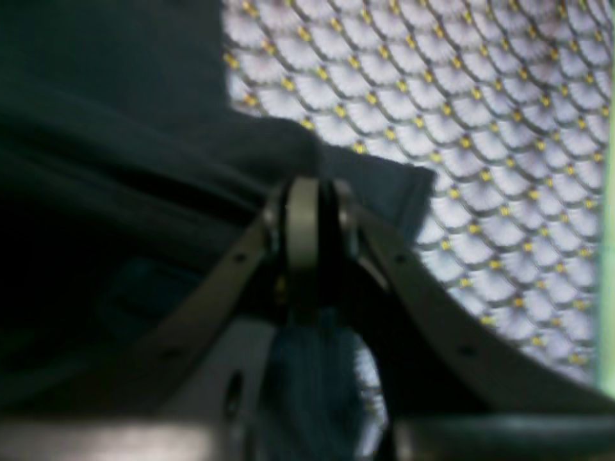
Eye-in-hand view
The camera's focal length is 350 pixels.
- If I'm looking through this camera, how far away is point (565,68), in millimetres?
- 288mm
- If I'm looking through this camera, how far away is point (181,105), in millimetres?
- 194mm
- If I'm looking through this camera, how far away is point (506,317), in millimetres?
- 240mm
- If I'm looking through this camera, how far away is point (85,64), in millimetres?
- 184mm
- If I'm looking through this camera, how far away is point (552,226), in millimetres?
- 261mm
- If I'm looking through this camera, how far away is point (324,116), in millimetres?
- 229mm
